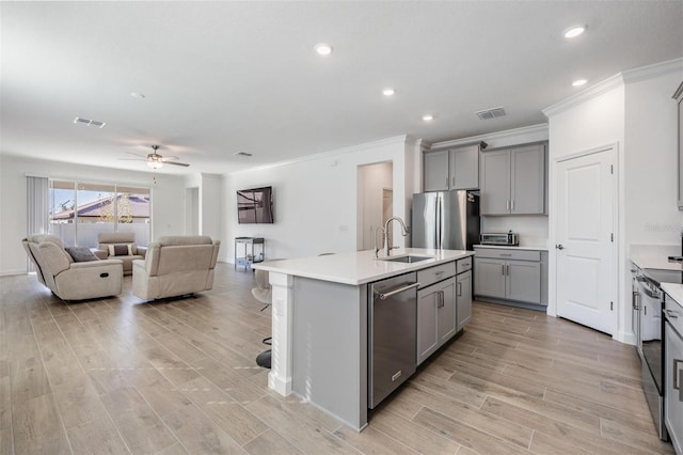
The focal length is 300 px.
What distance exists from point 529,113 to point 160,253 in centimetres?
547

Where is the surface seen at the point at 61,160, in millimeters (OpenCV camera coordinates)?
(-6707, -1597, 7188)

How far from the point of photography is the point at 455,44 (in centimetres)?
248

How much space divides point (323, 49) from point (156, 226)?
8.63 m

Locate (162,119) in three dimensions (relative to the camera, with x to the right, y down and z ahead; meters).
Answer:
(-2.54, -1.54, 4.27)

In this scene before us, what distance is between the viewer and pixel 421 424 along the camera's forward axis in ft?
5.89

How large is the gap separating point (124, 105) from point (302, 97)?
88.7 inches

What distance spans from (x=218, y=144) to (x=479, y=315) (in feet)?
17.5

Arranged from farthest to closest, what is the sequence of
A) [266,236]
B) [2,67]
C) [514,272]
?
1. [266,236]
2. [514,272]
3. [2,67]

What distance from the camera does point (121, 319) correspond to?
3.74 meters

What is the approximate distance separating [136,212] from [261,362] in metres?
8.37

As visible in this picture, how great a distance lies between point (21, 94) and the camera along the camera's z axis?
3.42 metres

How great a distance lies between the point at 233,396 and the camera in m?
2.08

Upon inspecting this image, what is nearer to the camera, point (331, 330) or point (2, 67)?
point (331, 330)

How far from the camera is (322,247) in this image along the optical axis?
6570 millimetres

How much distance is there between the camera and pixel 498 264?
446 cm

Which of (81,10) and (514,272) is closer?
(81,10)

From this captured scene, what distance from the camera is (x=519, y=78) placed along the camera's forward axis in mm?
3080

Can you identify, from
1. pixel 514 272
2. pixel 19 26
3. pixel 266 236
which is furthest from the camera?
pixel 266 236

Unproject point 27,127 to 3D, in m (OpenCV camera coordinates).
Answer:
(-4.86, -1.54, 4.64)

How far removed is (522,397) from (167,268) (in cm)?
452

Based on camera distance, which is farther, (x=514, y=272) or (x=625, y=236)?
(x=514, y=272)

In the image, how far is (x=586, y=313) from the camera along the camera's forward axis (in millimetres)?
3453
